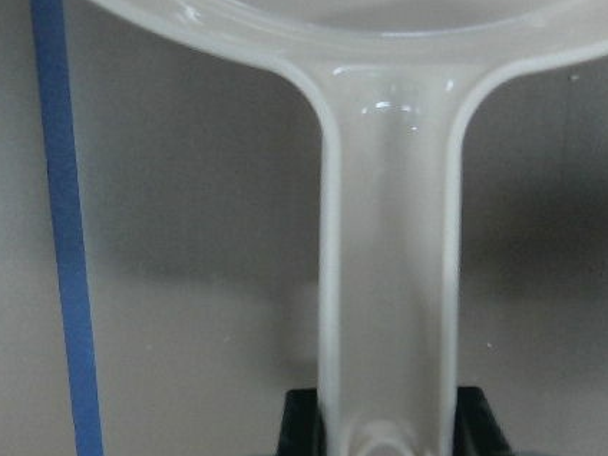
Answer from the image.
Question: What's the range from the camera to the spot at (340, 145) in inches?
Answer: 6.4 in

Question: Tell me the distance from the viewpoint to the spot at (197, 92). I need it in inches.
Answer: 8.3 in

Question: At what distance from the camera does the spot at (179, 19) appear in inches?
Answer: 7.3 in

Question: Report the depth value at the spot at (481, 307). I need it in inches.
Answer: 8.7 in

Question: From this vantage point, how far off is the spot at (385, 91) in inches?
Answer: 6.4 in

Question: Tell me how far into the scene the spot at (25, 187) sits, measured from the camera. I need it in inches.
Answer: 8.8 in

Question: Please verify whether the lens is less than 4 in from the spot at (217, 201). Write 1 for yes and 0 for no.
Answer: 0

